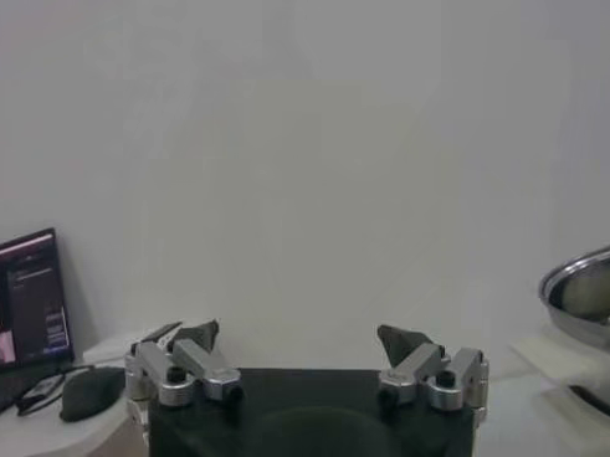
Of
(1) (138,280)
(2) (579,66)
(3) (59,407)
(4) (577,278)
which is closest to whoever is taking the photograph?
(4) (577,278)

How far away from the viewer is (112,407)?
0.46 m

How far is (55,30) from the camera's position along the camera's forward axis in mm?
746

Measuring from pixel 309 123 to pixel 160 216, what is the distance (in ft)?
1.04

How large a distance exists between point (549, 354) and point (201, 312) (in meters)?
0.56

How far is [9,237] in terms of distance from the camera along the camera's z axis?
0.78 metres

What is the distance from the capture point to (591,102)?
2.057 feet

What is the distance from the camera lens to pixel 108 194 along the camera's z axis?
0.75m

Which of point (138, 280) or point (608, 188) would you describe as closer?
point (608, 188)

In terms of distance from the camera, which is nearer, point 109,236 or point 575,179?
point 575,179

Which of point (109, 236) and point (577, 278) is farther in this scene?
point (109, 236)

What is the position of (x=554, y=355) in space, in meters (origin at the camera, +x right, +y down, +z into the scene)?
(0.197, 0.101, 0.330)

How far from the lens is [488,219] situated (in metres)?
0.66

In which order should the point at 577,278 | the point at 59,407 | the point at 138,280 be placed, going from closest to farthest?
the point at 577,278 < the point at 59,407 < the point at 138,280

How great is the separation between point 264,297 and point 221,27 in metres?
0.48

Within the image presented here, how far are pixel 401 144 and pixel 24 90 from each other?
72.1 cm

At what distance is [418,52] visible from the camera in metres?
0.66

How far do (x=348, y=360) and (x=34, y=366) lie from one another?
0.57 m

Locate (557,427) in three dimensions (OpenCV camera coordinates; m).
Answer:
(0.213, 0.168, 0.353)

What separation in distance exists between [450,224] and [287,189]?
0.894 ft

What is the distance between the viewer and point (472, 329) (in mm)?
675

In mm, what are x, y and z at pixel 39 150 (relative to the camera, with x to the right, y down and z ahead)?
(-517, -151, 763)

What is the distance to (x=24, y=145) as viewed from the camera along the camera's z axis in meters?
0.77
